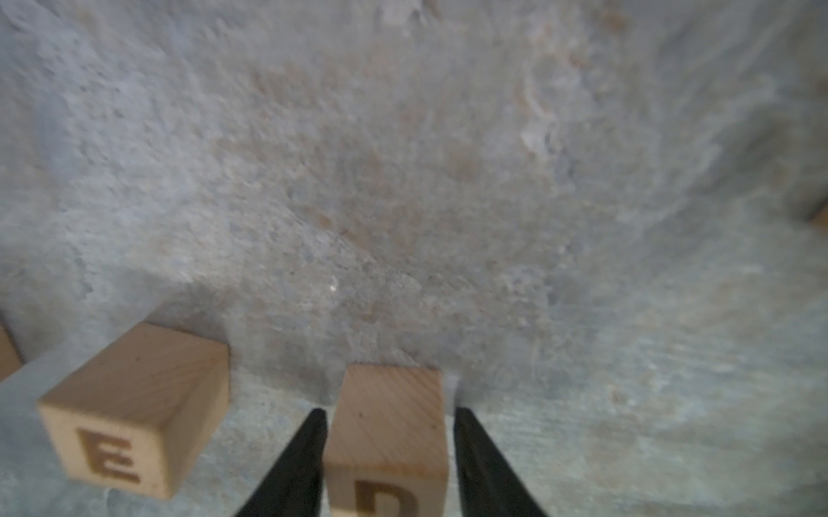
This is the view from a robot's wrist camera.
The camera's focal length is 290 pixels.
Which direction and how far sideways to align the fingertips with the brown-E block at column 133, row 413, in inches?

left by 2.6

